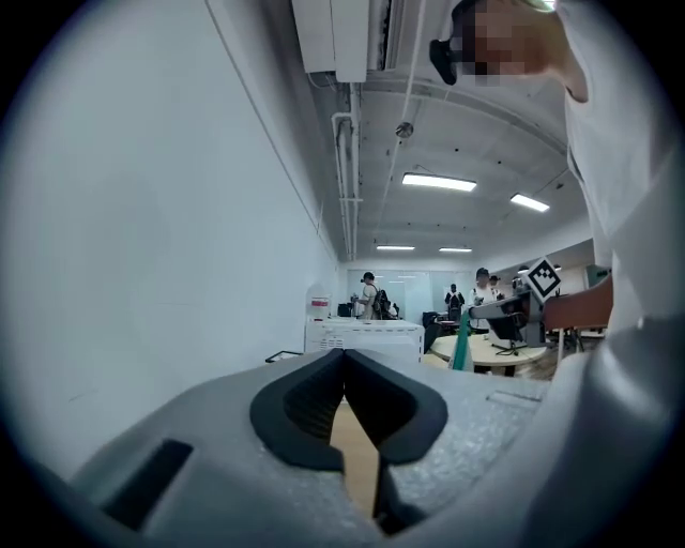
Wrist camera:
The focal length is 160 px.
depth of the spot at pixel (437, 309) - 4.87 metres
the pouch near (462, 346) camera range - 0.27 metres
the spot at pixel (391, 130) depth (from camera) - 1.95 metres
